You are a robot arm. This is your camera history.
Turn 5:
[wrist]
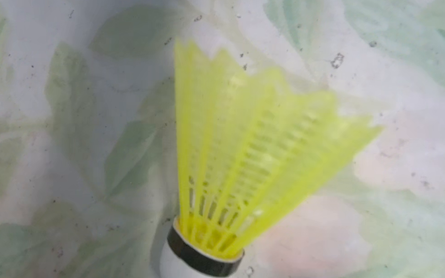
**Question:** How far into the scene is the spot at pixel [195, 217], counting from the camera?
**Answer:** 113 mm

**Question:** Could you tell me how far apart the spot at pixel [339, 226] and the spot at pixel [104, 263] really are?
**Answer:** 94 mm

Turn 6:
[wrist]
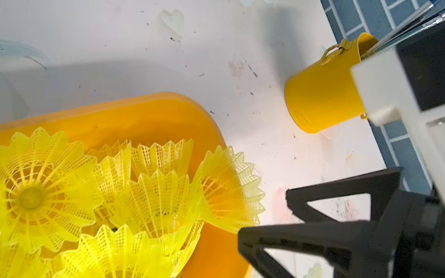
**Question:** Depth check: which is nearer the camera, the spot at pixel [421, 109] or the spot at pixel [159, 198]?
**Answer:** the spot at pixel [421, 109]

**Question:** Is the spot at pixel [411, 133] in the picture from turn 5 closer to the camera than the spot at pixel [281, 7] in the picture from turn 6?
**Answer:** yes

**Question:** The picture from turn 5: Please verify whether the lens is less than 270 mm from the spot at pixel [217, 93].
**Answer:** yes

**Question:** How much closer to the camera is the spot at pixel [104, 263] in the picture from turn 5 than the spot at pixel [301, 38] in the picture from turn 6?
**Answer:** 420 mm

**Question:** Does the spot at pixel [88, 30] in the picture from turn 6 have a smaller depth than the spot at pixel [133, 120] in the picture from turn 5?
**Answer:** no

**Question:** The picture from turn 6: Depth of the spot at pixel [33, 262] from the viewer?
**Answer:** 163 mm

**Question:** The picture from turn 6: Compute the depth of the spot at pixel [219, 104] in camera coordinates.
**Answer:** 379 mm

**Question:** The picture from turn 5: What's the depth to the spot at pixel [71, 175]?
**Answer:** 133 mm

